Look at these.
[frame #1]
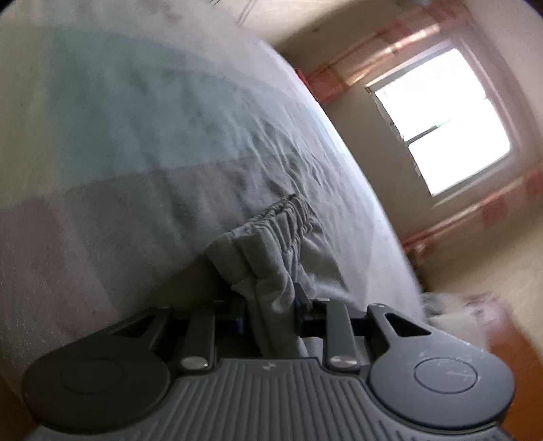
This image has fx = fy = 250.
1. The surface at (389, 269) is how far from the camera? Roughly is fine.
589 millimetres
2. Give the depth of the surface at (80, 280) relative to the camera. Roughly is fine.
73 millimetres
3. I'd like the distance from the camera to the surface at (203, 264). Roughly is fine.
128 millimetres
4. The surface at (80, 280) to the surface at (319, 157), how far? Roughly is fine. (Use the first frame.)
452 millimetres
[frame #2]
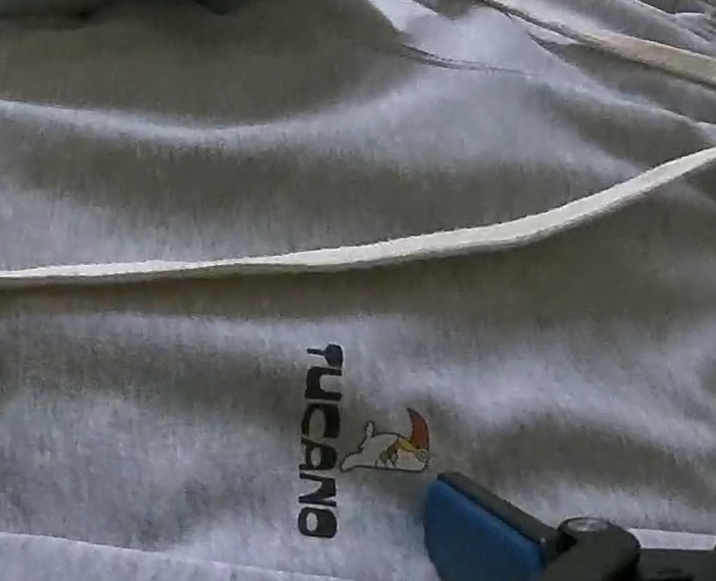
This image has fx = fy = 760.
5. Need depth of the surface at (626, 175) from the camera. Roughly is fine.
238 millimetres
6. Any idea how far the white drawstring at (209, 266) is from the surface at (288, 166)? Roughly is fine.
49 millimetres
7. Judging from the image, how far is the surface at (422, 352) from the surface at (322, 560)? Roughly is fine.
59 millimetres
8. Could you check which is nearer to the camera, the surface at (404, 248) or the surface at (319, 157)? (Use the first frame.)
the surface at (319, 157)
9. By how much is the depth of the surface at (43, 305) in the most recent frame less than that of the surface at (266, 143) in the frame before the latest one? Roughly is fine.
108 millimetres
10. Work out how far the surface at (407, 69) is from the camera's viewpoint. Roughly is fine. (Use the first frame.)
1920 millimetres
